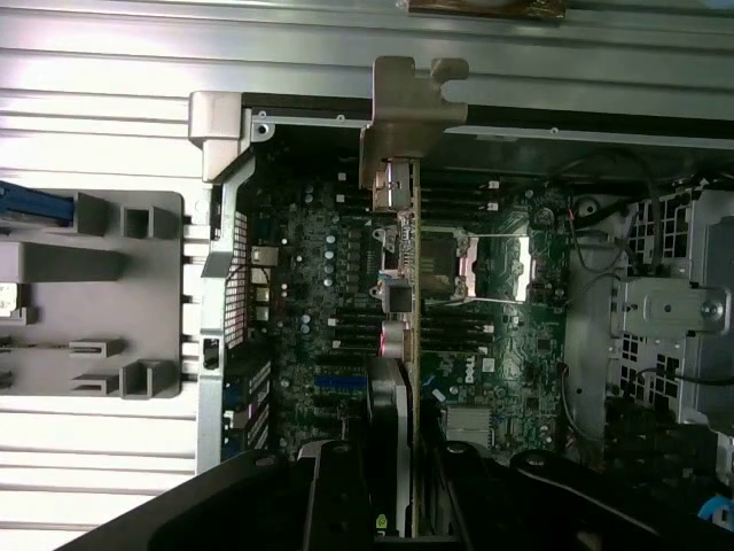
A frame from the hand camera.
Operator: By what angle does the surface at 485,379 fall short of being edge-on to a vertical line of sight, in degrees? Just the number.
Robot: 89
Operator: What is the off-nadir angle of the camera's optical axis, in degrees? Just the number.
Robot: 2
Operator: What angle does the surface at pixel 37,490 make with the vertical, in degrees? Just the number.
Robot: 90
